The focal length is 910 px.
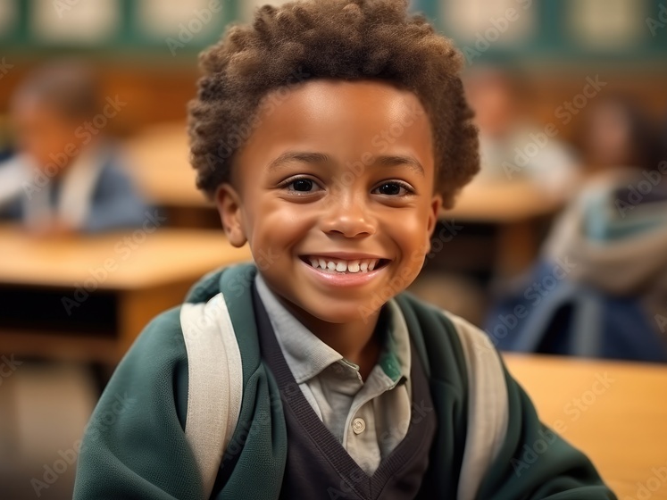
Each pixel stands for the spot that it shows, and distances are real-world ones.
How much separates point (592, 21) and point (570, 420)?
5004 mm

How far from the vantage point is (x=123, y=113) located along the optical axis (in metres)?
6.66

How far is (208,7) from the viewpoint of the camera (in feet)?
21.2

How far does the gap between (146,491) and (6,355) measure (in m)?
1.93

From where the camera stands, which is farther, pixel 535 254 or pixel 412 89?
pixel 535 254

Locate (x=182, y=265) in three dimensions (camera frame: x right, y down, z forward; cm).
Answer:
(-43, 4, 260)

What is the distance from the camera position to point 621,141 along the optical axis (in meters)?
4.15

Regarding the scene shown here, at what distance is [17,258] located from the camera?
2636mm

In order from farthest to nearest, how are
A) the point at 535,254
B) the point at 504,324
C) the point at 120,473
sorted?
the point at 535,254, the point at 504,324, the point at 120,473

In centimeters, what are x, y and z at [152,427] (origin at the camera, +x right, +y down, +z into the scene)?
(-18, 18, 92)

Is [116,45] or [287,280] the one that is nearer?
[287,280]

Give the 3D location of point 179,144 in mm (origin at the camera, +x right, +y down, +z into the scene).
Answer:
(-997, -687, 5874)

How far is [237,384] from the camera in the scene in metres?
0.98

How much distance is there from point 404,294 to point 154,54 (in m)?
5.88

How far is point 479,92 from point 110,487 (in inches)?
164

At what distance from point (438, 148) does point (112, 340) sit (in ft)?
5.32

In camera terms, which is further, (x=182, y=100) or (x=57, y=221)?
(x=182, y=100)

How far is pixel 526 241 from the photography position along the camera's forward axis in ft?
13.7

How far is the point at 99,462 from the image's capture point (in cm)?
90

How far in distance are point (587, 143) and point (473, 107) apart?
192 inches

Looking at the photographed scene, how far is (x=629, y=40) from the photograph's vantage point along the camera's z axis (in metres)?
5.81

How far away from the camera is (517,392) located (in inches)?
45.4

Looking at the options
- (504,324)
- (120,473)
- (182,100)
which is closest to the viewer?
(120,473)
